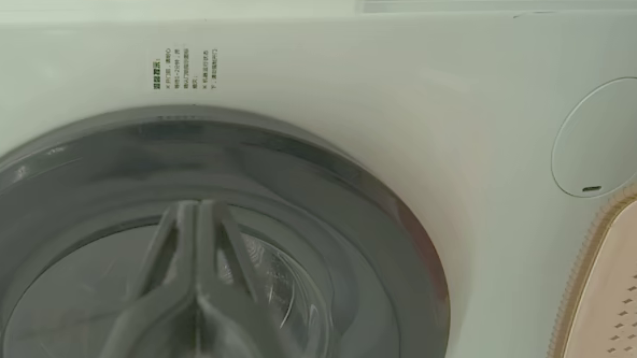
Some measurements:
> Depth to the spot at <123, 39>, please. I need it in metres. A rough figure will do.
It's about 0.36 metres away.
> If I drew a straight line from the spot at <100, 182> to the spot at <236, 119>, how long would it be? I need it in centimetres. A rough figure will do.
Roughly 11 centimetres.
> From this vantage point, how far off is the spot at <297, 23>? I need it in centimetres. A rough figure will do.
39 centimetres or so.
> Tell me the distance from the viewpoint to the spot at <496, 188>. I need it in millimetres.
I'd say 496 millimetres.
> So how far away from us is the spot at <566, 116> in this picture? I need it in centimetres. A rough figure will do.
49 centimetres or so.
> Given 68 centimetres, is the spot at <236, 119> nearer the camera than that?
yes
